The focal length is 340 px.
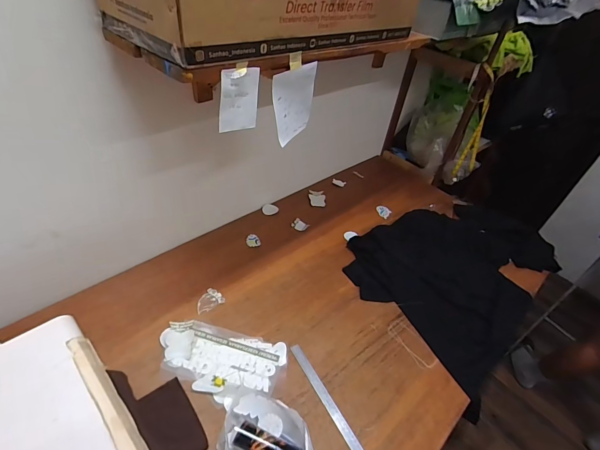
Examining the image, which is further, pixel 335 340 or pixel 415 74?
pixel 415 74

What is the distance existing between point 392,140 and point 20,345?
167.1 centimetres

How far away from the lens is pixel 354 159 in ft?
5.84

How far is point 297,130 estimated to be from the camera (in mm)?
746

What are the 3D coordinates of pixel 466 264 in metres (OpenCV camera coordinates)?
(0.600, 0.144, 1.209)

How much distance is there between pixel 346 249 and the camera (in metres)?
1.18

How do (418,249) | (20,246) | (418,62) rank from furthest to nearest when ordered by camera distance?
(418,62)
(418,249)
(20,246)

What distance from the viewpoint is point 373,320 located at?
3.281ft

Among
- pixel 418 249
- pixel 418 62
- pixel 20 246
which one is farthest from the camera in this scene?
pixel 418 62

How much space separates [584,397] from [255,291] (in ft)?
5.53

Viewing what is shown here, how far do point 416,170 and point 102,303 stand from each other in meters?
1.40

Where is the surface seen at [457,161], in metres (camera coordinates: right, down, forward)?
(0.712, -0.284, 1.515)

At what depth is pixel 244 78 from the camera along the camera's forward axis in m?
0.57

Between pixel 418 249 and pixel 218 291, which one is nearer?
pixel 218 291

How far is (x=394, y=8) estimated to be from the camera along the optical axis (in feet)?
2.47

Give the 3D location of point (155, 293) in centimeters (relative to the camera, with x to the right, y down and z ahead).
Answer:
(-42.3, 20.0, 98.3)

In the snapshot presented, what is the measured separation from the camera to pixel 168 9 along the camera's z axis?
1.467ft

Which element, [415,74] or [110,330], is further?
[415,74]

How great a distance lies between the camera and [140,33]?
1.751ft

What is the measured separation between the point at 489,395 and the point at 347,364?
1.25 m

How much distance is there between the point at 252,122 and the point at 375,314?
68.8cm

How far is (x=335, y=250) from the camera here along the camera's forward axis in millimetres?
1177

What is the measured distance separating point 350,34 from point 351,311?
733 millimetres
